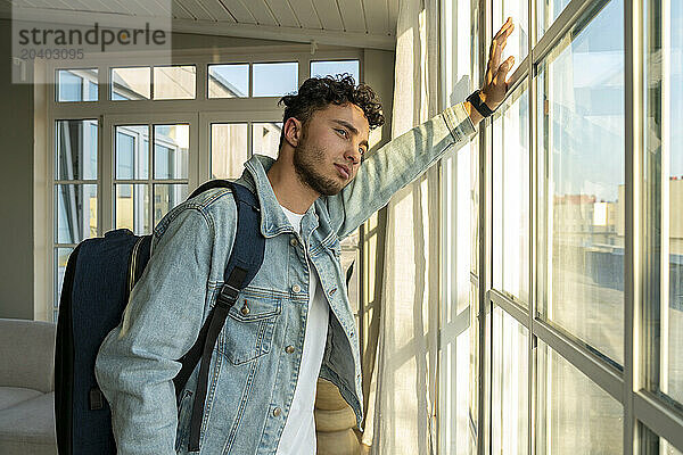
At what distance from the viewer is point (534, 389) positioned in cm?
121

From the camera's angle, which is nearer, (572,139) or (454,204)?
(572,139)

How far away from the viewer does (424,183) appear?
85.0 inches

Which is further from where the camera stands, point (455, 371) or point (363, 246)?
point (363, 246)

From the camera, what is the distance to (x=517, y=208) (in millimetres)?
1469

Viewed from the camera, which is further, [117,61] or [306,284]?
[117,61]

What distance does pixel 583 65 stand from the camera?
935mm

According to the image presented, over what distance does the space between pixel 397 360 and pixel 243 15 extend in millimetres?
2813

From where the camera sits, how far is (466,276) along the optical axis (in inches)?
87.7

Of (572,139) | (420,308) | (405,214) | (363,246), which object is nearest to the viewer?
(572,139)

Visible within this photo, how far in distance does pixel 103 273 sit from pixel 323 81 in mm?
725

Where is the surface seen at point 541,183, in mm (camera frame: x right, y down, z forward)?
(376, -83, 1203)

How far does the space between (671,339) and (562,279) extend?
1.43ft

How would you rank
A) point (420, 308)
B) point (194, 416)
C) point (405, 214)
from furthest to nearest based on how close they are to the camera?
point (405, 214) → point (420, 308) → point (194, 416)

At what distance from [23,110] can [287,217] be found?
4.16 m

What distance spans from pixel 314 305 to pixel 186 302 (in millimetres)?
386

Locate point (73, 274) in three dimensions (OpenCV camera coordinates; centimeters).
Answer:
(-60, 11, 144)

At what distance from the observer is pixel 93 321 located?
143cm

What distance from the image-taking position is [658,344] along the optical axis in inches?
25.6

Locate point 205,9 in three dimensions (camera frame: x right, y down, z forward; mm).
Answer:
(-893, -1430, 4191)

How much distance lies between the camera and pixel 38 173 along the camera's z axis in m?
4.90

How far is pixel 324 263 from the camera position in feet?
5.23

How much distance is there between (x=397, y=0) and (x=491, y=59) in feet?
7.33
